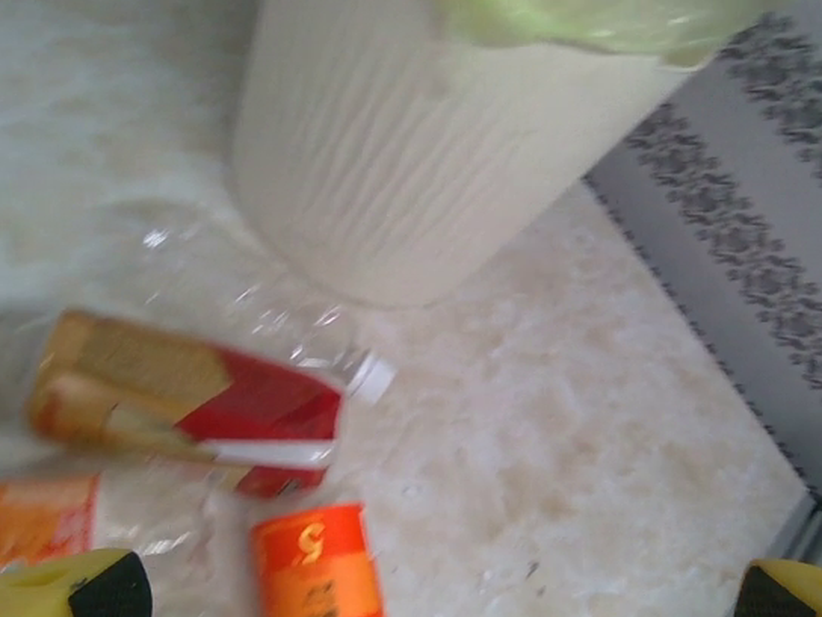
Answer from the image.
1. Pick the one farther from the gripper's fingertips: the orange-label bottle at pixel column 315, row 596 or the bin at pixel column 419, row 150?
bin
2. In the camera's frame, what displacement brings the bin at pixel column 419, row 150 to where the red-label bottle at pixel column 192, row 398 is? Give left/right, up/down and forward/back. (Unit: m) Positive means right and down and forward.
-0.104, 0.129, -0.040
